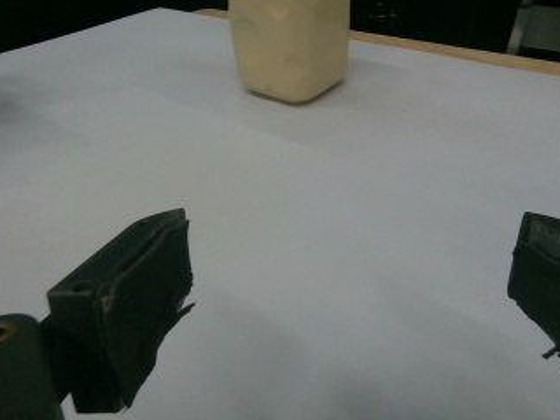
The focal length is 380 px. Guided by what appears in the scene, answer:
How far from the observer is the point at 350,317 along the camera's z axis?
0.553 ft

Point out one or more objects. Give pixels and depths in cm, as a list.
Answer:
- cup (289,48): 29.5 cm

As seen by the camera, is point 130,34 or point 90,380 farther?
point 130,34

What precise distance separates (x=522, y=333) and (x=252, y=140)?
21.4 centimetres

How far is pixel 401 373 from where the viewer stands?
0.147 meters

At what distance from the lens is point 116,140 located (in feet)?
1.019

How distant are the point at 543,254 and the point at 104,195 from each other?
24.8 centimetres

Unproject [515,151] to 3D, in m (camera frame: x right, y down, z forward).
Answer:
(0.164, -0.041, 0.252)

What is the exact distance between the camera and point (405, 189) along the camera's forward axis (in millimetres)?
232

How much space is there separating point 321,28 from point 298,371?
25.2cm

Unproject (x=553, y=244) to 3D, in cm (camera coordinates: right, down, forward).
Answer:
(5.7, 0.7, 7.4)

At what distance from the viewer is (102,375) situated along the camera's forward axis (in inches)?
2.54

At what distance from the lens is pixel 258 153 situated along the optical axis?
28.0 cm

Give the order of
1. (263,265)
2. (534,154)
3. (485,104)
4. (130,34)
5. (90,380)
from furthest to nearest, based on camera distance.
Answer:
1. (130,34)
2. (485,104)
3. (534,154)
4. (263,265)
5. (90,380)

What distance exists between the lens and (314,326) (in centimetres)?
16.8

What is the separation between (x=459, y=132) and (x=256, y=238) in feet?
0.588

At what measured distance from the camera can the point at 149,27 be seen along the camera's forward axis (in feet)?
1.834

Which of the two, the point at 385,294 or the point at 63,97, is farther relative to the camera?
the point at 63,97
